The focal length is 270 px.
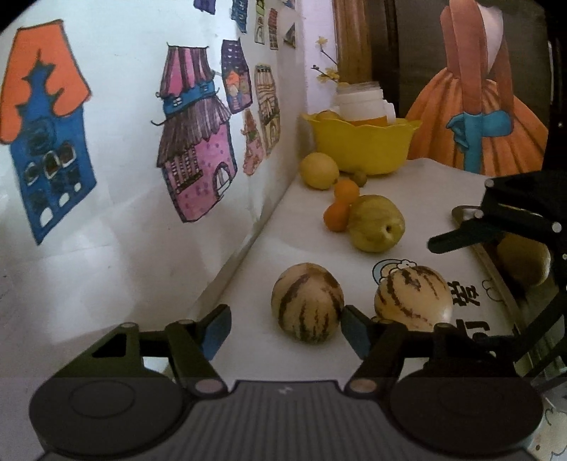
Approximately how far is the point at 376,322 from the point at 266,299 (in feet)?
0.354

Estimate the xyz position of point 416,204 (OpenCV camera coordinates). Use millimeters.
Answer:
(188, -60, 341)

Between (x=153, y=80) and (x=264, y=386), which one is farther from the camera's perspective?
(x=153, y=80)

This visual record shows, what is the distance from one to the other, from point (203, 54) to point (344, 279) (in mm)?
205

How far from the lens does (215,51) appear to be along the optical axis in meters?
0.141

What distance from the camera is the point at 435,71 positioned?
1.793 ft

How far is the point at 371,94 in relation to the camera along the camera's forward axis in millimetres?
359

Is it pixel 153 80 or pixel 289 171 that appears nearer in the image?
pixel 153 80

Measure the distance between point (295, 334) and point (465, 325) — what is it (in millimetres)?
135

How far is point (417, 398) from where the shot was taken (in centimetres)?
4.7

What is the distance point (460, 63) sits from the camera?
0.501 meters

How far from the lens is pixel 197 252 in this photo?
0.511ft

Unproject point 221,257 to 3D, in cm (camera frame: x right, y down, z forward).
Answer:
(-4.5, 0.8, 18.1)

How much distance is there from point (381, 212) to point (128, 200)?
0.649ft

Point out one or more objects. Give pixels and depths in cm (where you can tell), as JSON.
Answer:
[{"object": "tiny green fruit", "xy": [360, 176]}, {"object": "metal tray", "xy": [496, 262], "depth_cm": 19.7}, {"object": "yellow bowl", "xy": [365, 142], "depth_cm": 36.5}, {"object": "green-yellow pear", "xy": [376, 224], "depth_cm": 22.1}, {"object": "lemon", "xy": [319, 170], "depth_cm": 36.4}, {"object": "white jar", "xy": [361, 103], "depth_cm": 36.8}]

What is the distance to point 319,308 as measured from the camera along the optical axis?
0.149m

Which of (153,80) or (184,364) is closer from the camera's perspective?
(184,364)

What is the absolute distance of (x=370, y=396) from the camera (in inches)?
2.09
